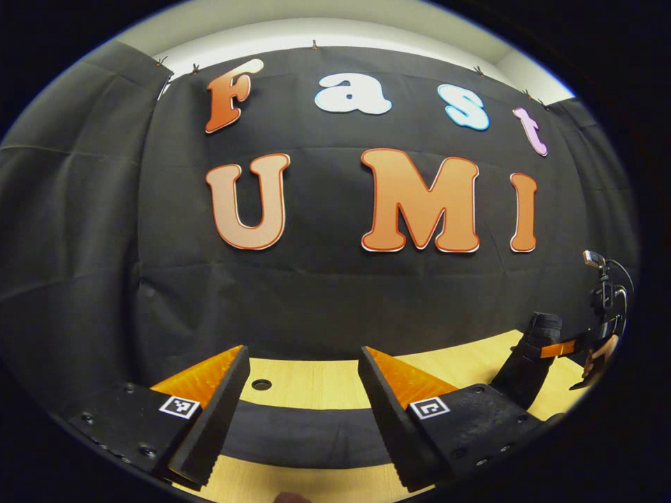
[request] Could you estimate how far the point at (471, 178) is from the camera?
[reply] 51.8 cm
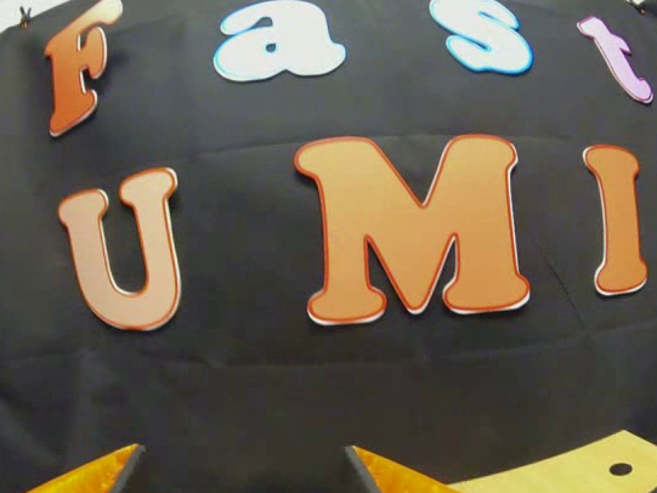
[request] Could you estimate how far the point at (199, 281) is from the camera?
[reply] 58.7 cm
